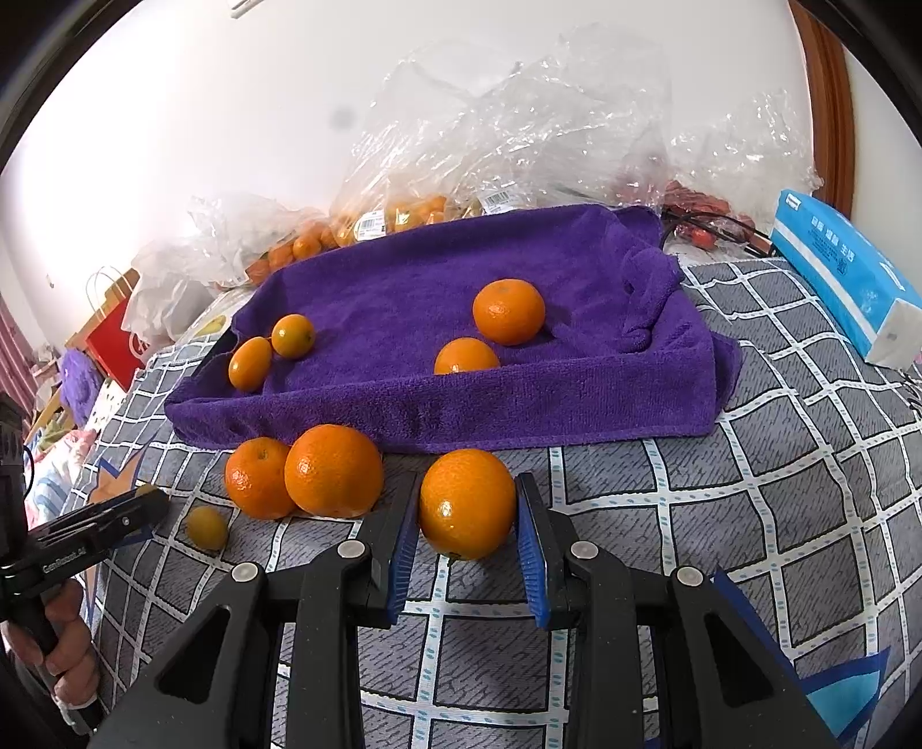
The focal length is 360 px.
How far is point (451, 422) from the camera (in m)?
0.15
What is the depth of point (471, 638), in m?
0.10
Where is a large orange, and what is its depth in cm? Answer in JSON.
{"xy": [467, 507], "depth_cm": 9.7}
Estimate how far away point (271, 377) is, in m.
0.23
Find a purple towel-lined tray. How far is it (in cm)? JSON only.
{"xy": [437, 415], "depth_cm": 15.1}
